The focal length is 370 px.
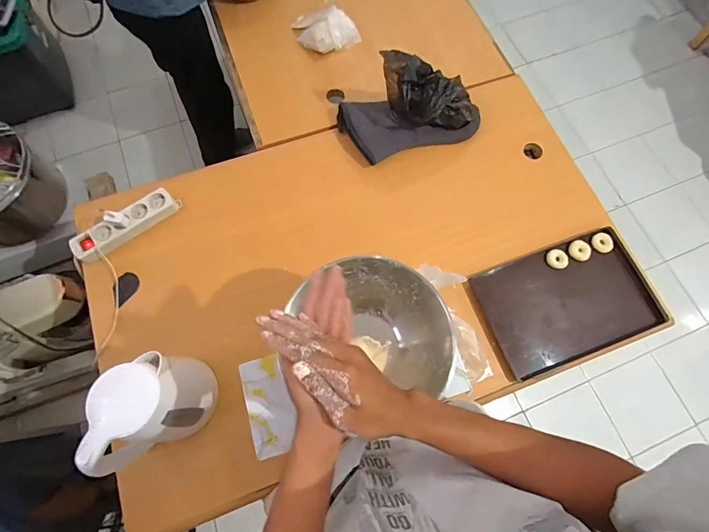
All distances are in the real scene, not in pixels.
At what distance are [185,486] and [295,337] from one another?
57.8 centimetres

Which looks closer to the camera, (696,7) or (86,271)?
(86,271)

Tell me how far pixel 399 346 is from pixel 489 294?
0.958ft

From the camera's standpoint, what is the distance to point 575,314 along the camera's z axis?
849mm

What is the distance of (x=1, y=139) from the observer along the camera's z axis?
1.187 meters

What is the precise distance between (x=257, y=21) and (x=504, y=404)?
153.2 centimetres

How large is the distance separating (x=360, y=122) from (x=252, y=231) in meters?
0.369

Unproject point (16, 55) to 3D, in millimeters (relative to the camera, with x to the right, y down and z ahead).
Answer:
(-1339, -836, 1482)

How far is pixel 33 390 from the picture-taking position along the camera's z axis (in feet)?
4.331

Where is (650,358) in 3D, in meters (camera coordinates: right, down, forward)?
(1.167, 0.366, 1.475)

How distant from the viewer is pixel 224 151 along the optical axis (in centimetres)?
148.2

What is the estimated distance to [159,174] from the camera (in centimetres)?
172.8

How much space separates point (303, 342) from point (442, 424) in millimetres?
167

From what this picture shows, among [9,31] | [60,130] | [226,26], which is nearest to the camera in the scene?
[226,26]

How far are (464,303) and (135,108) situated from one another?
1.826 metres

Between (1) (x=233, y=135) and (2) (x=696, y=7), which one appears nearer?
(1) (x=233, y=135)

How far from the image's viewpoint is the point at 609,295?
839mm

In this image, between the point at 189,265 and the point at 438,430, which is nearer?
the point at 438,430

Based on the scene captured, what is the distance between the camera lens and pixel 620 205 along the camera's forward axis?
1.688m

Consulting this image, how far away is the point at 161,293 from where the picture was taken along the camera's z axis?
81.1 centimetres

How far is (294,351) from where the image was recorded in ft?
1.213

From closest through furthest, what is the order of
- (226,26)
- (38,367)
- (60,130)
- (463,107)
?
1. (463,107)
2. (226,26)
3. (38,367)
4. (60,130)

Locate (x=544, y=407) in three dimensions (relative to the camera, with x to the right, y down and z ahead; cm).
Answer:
(73.5, 54.4, 144.2)
